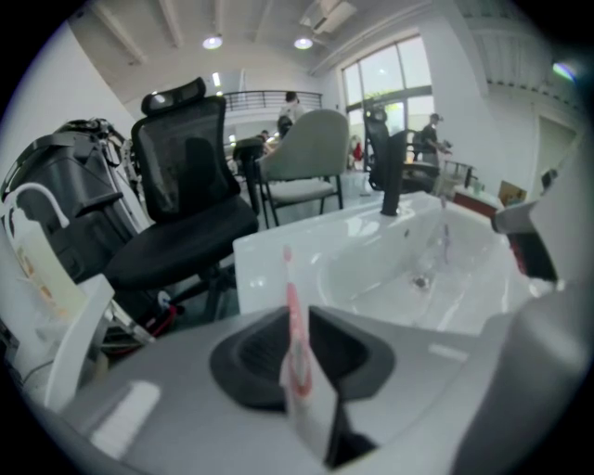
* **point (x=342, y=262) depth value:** 22 cm
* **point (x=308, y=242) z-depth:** 24 cm
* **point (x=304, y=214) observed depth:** 196 cm
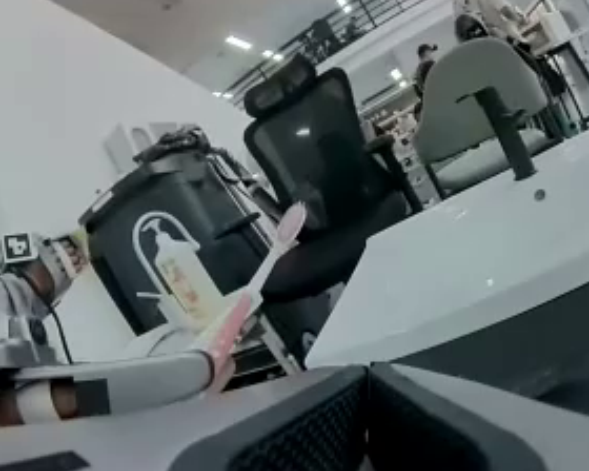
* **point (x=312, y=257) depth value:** 102 cm
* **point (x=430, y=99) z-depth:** 79 cm
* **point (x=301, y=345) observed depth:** 129 cm
